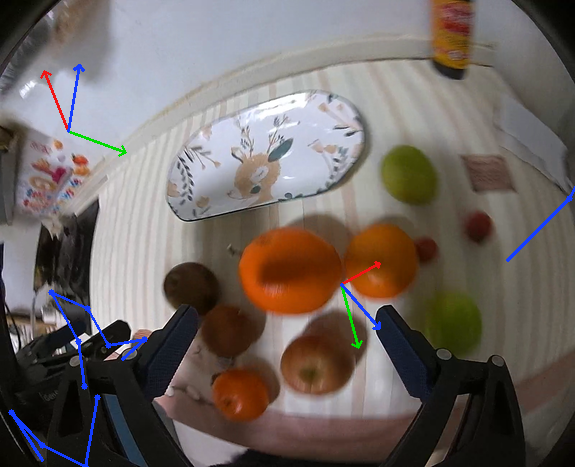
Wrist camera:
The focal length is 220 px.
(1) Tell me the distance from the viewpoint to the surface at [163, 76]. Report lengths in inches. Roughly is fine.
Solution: 10 inches
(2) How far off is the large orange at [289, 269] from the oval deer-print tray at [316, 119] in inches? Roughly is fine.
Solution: 7 inches
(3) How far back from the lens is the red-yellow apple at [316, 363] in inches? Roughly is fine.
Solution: 6 inches
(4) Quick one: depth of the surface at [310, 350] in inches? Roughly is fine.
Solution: 6 inches
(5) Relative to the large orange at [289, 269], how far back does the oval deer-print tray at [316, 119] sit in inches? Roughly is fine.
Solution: 3 inches
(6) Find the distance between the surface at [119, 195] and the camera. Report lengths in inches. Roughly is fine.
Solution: 15 inches
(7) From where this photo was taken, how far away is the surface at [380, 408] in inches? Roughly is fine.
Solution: 6 inches
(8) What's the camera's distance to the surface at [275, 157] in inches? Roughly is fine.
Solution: 10 inches
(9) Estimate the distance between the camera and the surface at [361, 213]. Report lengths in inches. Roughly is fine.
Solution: 8 inches
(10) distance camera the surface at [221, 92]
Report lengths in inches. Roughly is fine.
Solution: 12 inches
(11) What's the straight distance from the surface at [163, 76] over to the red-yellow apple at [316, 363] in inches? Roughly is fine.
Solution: 17 inches
